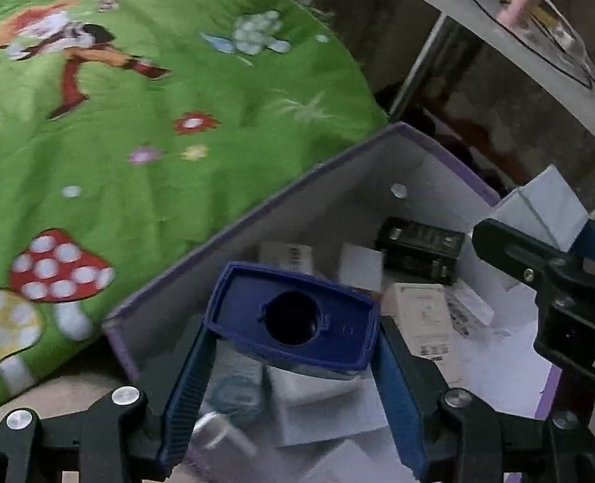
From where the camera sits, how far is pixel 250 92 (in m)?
0.293

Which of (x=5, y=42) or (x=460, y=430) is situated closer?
(x=460, y=430)

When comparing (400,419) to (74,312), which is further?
(74,312)

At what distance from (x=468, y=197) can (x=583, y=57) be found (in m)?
0.520

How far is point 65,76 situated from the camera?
26.3 cm

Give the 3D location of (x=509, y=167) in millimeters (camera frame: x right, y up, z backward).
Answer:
(903, 305, -1420)

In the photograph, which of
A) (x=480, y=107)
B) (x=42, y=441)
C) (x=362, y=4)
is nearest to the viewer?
(x=42, y=441)

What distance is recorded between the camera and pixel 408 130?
0.328 meters

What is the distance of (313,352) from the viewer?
104 millimetres

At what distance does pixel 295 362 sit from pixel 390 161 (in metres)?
0.298

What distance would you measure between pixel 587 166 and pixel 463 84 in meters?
0.593

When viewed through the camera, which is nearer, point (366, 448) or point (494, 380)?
point (366, 448)

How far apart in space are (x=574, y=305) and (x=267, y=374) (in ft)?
0.681

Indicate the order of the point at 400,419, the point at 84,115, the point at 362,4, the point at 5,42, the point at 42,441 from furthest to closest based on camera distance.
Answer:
1. the point at 362,4
2. the point at 5,42
3. the point at 84,115
4. the point at 400,419
5. the point at 42,441

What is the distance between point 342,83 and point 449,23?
0.521 meters

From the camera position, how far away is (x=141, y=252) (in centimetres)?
20.2

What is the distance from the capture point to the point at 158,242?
8.20 inches

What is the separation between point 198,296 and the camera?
0.240 meters

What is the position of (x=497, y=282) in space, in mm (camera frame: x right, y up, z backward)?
(202, -43, -347)

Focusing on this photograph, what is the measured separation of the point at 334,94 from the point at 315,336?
27.6cm

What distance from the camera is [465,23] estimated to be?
1.270 feet

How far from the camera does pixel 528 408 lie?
0.771ft

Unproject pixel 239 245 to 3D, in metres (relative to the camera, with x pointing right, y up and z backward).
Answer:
(-0.037, -0.003, -0.242)
